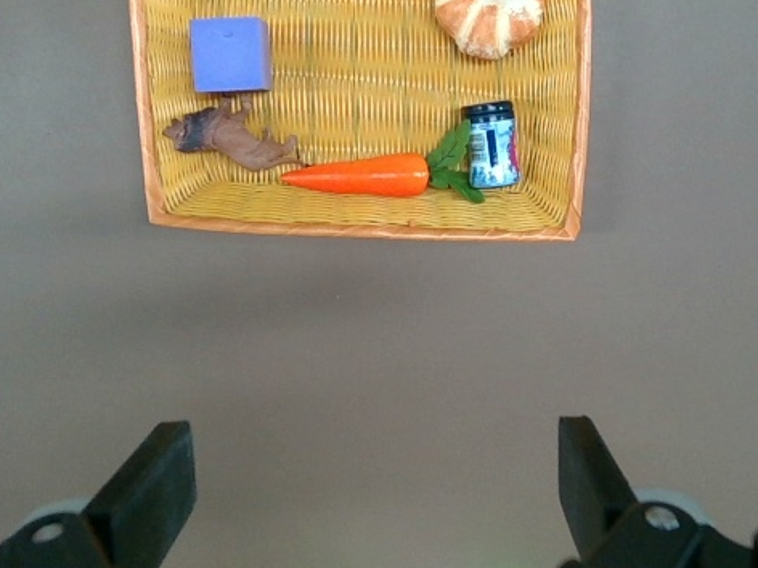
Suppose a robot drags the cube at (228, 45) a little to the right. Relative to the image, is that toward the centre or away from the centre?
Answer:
Toward the centre.
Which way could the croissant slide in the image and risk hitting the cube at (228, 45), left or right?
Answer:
Left.
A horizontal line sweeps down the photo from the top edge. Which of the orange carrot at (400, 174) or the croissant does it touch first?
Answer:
The croissant.
